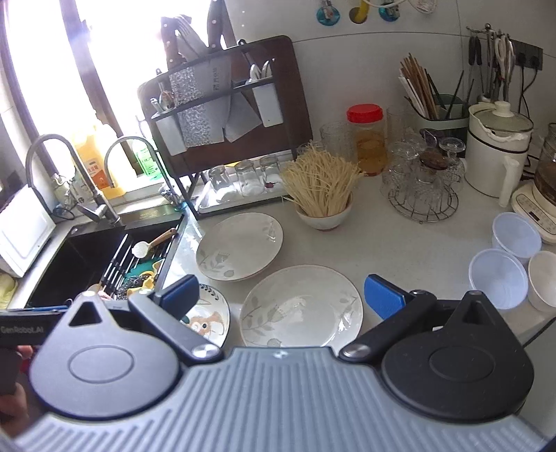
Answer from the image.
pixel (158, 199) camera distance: 816 millimetres
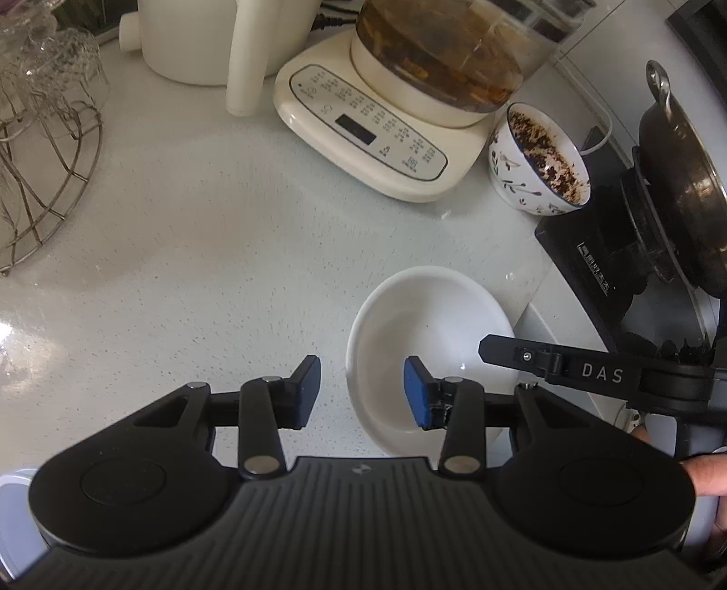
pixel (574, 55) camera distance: 504 millimetres
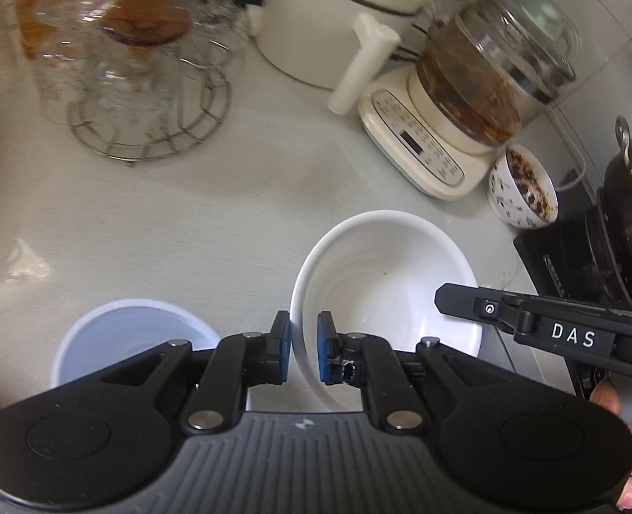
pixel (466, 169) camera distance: 365 millimetres
